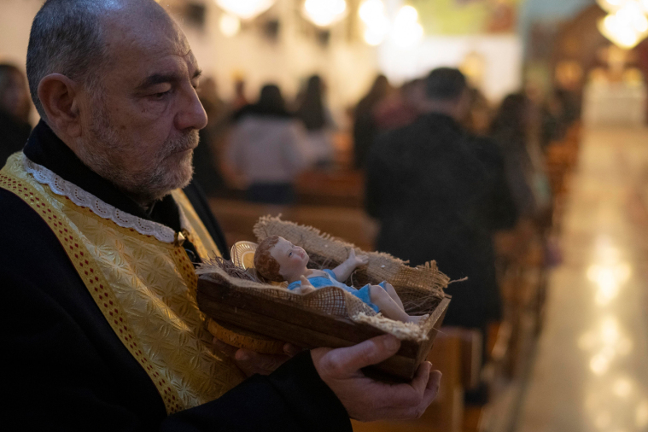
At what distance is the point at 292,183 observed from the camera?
523 centimetres

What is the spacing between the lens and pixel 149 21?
114 centimetres

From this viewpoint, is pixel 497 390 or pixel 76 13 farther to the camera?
pixel 497 390

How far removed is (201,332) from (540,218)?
158 inches

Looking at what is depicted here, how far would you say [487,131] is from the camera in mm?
4573

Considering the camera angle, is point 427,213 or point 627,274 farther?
point 627,274

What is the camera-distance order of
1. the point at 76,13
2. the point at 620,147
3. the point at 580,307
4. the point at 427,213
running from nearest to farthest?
the point at 76,13 < the point at 427,213 < the point at 580,307 < the point at 620,147

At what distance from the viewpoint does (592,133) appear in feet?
68.1

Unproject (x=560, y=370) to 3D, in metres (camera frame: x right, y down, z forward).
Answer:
(1.72, 1.12, 4.39)

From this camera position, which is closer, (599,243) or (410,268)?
(410,268)

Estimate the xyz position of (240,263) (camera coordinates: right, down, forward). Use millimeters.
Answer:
(-170, 96, 1242)

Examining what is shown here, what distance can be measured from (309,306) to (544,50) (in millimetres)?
22999

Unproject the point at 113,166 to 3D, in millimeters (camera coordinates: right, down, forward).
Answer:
(-410, -97, 1189)

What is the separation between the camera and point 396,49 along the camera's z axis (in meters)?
21.2

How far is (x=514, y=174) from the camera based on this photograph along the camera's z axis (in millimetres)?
3002

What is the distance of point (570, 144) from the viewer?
10908 mm

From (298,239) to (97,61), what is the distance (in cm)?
52

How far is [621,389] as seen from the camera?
161 inches

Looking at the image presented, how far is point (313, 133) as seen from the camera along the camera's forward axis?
7931mm

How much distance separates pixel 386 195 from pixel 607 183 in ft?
34.8

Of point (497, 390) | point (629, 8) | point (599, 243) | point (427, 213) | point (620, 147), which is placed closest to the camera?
point (427, 213)

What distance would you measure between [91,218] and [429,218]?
1666 millimetres

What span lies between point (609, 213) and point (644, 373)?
5.66 m
